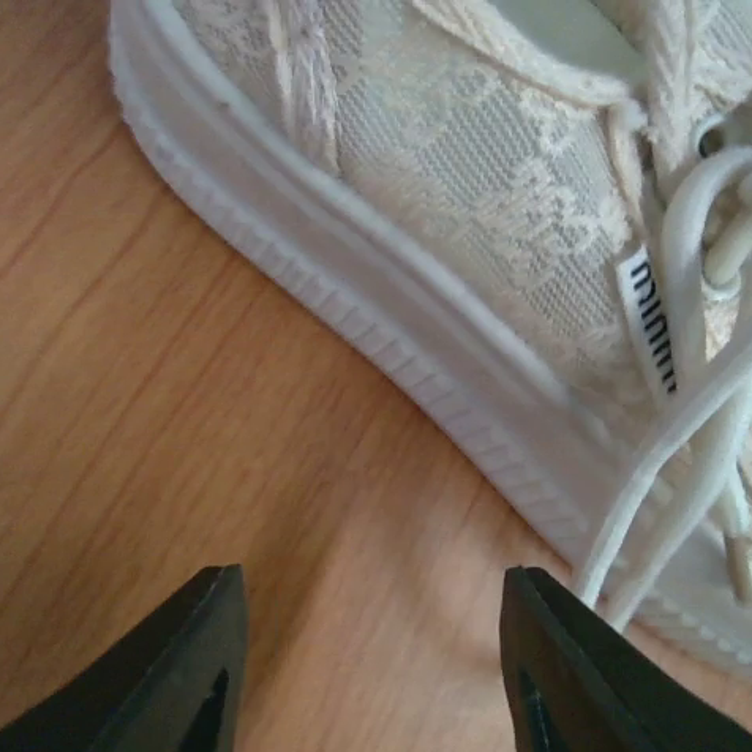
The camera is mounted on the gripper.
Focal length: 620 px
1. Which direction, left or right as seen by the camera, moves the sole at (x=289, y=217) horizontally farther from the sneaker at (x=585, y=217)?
left
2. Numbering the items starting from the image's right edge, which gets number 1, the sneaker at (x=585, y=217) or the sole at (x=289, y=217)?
the sneaker
